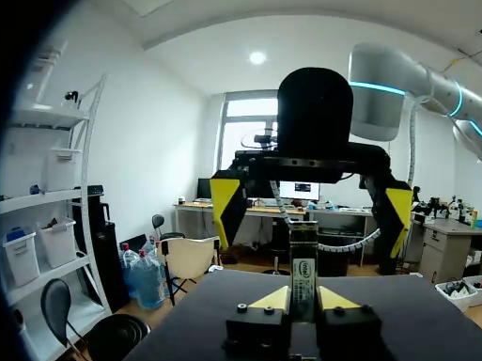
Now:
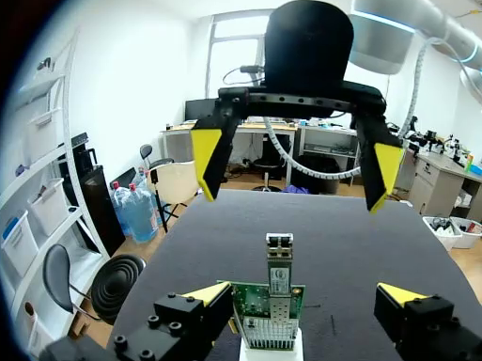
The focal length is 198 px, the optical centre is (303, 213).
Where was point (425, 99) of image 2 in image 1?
[423, 166]
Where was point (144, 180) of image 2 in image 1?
[154, 249]
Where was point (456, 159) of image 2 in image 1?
[461, 219]
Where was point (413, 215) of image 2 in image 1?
[424, 284]
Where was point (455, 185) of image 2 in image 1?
[464, 245]
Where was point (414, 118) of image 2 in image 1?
[416, 188]
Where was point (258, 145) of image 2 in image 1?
[268, 229]
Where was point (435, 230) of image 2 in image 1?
[449, 295]
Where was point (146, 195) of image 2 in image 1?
[155, 264]
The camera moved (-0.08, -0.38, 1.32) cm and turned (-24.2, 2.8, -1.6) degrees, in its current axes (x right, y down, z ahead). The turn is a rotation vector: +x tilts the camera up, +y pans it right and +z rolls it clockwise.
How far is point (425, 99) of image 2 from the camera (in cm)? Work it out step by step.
Match in image 1: (423, 166)
Lens distortion: too large to triangulate
Depth: about 219.4 cm
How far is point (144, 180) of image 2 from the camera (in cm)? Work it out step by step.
Match in image 1: (154, 249)
Lens distortion: too large to triangulate
Depth: about 132.1 cm
